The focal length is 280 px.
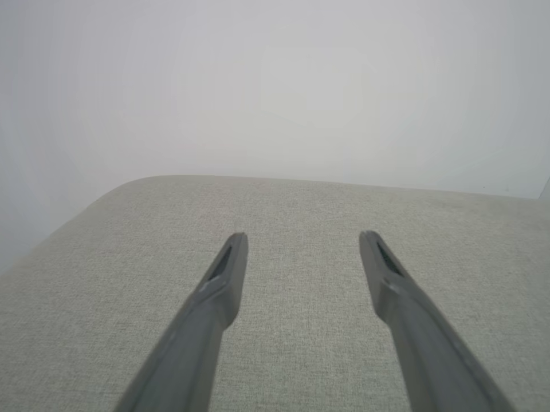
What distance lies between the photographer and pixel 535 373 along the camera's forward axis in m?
0.204

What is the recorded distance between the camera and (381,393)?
0.666 ft

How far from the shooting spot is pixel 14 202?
83.1cm

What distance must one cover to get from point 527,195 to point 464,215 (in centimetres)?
51.1

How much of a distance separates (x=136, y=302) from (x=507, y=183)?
34.51 inches

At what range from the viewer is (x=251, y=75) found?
2.037 feet

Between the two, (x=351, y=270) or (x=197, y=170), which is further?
(x=197, y=170)

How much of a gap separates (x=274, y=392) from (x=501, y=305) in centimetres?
23.2

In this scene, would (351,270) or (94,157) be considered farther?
(94,157)

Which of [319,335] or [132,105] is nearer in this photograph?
[319,335]

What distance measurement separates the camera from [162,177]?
1.902ft

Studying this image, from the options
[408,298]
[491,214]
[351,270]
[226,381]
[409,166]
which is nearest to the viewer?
[408,298]

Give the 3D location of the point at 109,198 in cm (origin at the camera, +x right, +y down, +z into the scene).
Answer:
(-27.3, -1.2, 49.4)

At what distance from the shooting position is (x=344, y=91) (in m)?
0.620

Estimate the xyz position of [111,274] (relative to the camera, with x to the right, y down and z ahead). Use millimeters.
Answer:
(-173, 73, 317)

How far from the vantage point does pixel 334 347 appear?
0.230 meters

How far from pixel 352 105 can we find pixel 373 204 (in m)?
0.308

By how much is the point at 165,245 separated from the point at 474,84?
71.0 cm

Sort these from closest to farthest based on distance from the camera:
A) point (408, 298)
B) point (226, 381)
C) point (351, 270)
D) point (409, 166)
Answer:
point (408, 298) < point (226, 381) < point (351, 270) < point (409, 166)

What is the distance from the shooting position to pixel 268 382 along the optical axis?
21.1cm

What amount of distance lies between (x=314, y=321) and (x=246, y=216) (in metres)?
0.195

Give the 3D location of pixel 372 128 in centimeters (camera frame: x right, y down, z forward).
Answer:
(23.5, -18.8, 65.5)

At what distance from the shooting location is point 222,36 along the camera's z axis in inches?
22.85
